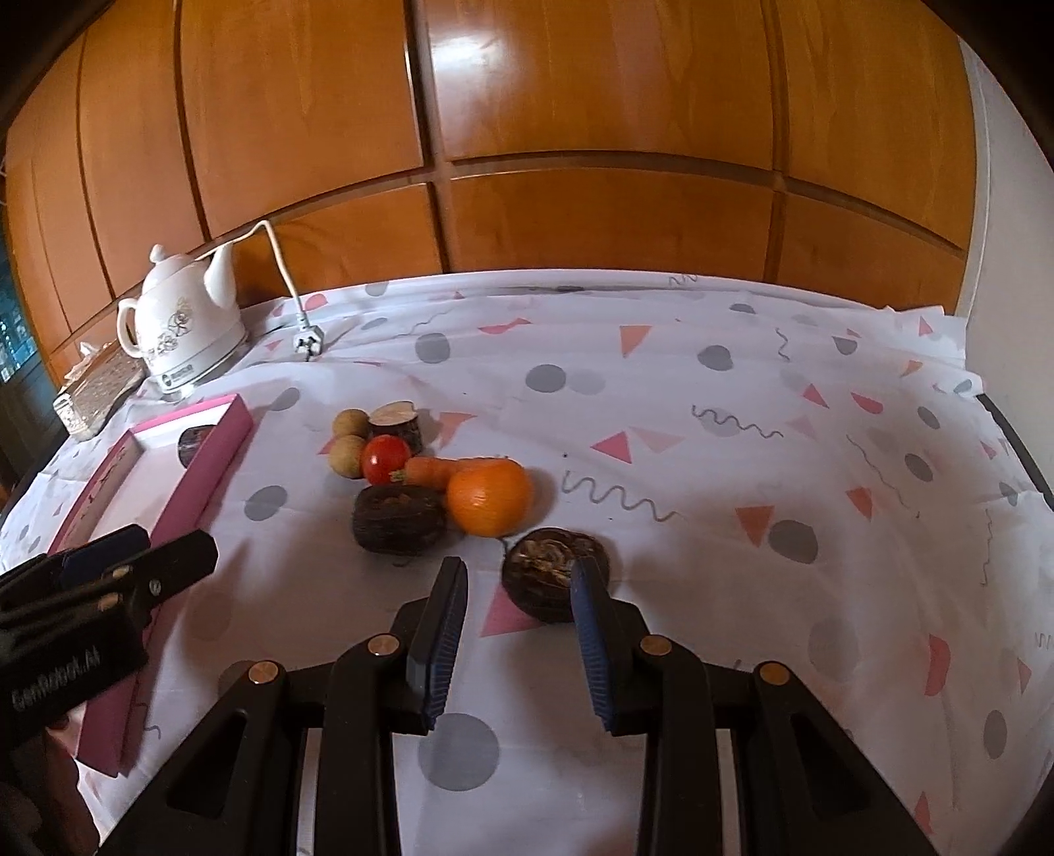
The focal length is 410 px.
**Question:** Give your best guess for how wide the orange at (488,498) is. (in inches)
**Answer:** That'd be about 1.6 inches.

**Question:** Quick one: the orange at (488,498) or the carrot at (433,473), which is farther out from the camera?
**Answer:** The carrot, by depth.

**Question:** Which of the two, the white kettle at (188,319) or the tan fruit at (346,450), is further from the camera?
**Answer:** Looks like the white kettle.

